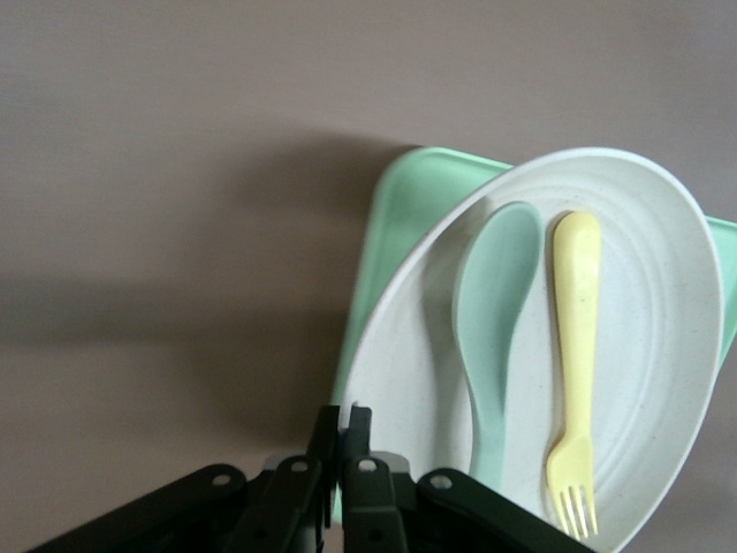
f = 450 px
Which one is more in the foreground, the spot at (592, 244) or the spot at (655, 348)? spot at (592, 244)
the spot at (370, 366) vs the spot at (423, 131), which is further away spot at (423, 131)
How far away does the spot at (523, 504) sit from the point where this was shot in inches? 8.0
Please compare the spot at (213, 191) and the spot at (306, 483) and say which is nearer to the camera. spot at (306, 483)
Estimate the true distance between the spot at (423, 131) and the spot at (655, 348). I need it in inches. 6.5
